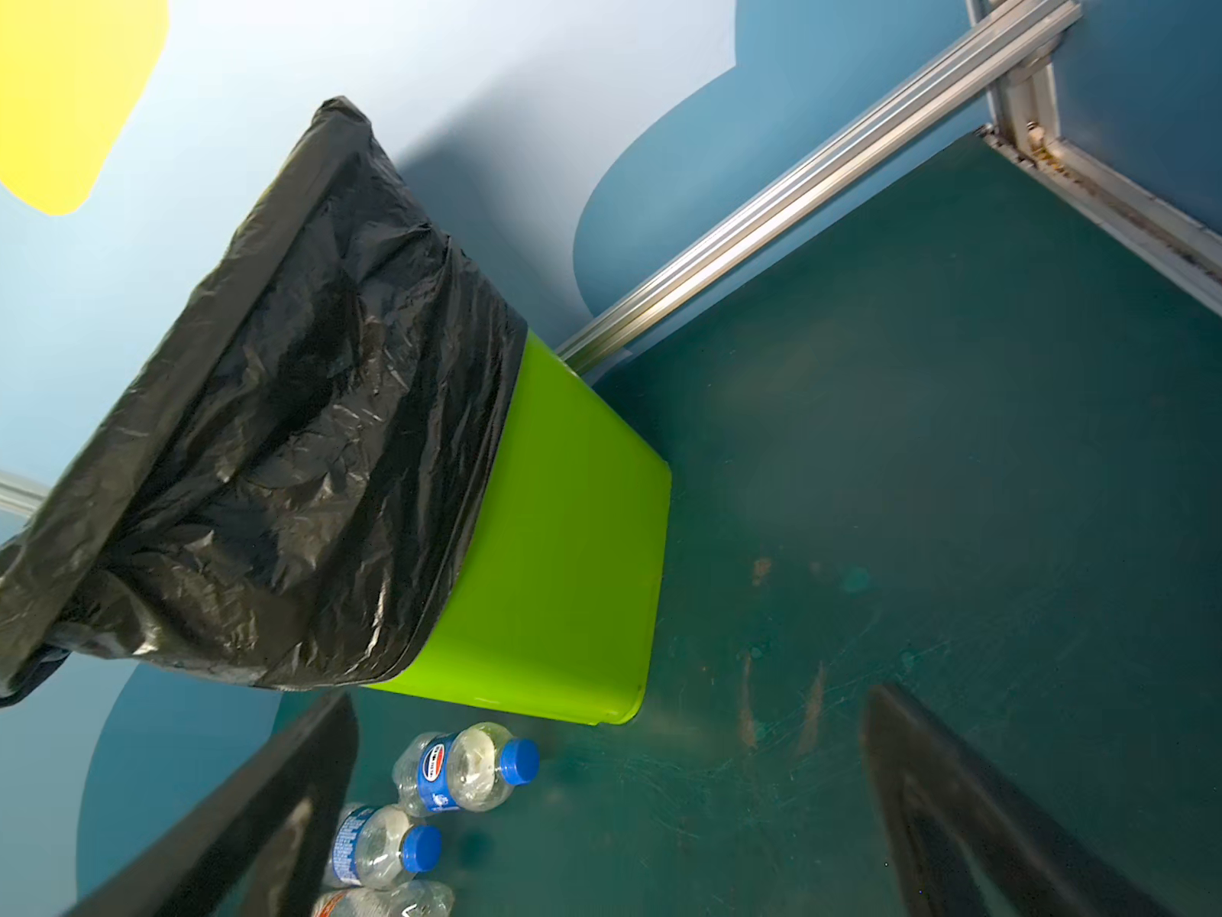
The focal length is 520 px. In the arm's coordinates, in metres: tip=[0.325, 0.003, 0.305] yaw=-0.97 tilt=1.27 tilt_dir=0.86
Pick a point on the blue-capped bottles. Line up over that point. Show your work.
Blue-capped bottles: pixel (467, 766)
Spot straight below the gripper: (946, 834)
Gap right in the picture ≈ -0.335 m
Gap up in the picture ≈ 0.058 m
Picture right, in the arm's axes = (cos(yaw), sin(yaw)) = (cos(-0.97), sin(-0.97)) = (0.565, -0.825)
Picture up, in the arm's axes = (-sin(yaw), cos(yaw)) = (0.825, 0.565)
Move = gap right · picture right + gap up · picture up = -0.335 · (0.565, -0.825) + 0.058 · (0.825, 0.565) = (-0.141, 0.309) m
Goal = tip + move = (0.325, 0.003) + (-0.141, 0.309) = (0.184, 0.312) m
Distance to move = √((-0.141)² + 0.309²) = 0.340 m
Already lined up (within 0.02 m)? 0.340 ≥ 0.02, so no
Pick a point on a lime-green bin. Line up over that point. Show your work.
Lime-green bin: pixel (569, 555)
Spot straight below the gripper: (946, 834)
Gap right in the picture ≈ -0.153 m
Gap up in the picture ≈ 0.151 m
Picture right, in the arm's axes = (cos(yaw), sin(yaw)) = (cos(-0.97), sin(-0.97)) = (0.565, -0.825)
Picture up, in the arm's axes = (-sin(yaw), cos(yaw)) = (0.825, 0.565)
Move = gap right · picture right + gap up · picture up = -0.153 · (0.565, -0.825) + 0.151 · (0.825, 0.565) = (0.038, 0.212) m
Goal = tip + move = (0.325, 0.003) + (0.038, 0.212) = (0.363, 0.215) m
Distance to move = √(0.038² + 0.212²) = 0.215 m
Already lined up (within 0.02 m)? 0.215 ≥ 0.02, so no
